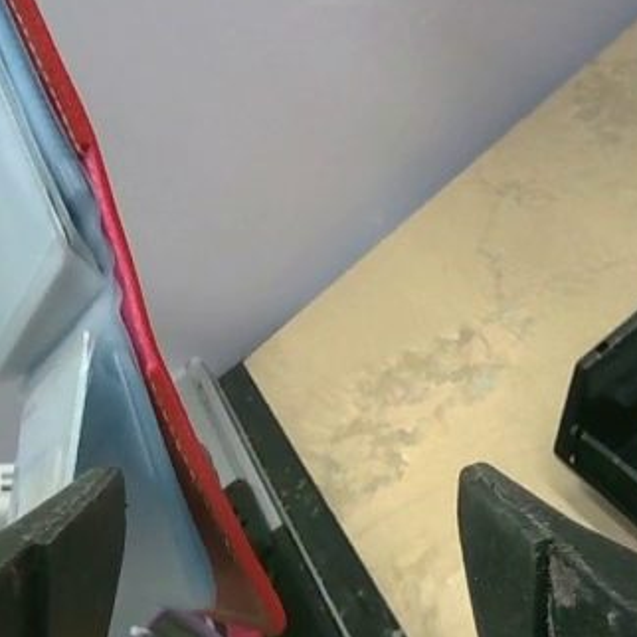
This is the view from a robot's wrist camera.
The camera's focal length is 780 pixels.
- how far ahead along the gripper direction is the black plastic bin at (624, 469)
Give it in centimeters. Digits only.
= 15.1
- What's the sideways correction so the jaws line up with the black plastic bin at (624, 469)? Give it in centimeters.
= right by 17.9
